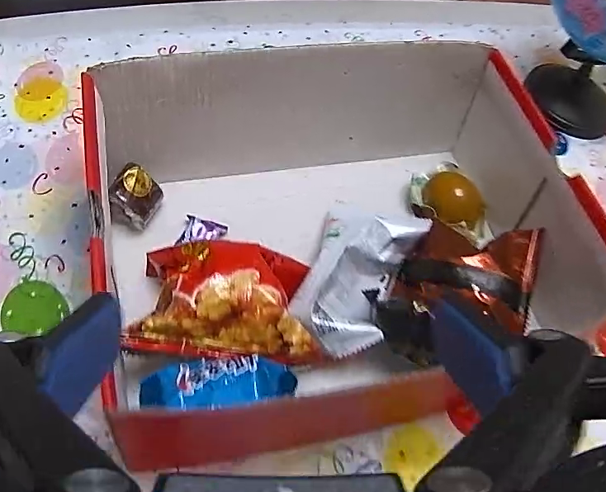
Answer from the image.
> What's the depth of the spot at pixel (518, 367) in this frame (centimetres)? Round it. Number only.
10
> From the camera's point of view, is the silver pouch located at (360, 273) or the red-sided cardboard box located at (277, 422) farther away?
silver pouch
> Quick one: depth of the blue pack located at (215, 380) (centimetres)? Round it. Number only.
29
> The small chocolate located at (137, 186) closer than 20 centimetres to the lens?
No.
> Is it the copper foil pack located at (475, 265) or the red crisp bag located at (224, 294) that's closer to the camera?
red crisp bag
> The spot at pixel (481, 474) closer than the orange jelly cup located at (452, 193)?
Yes.
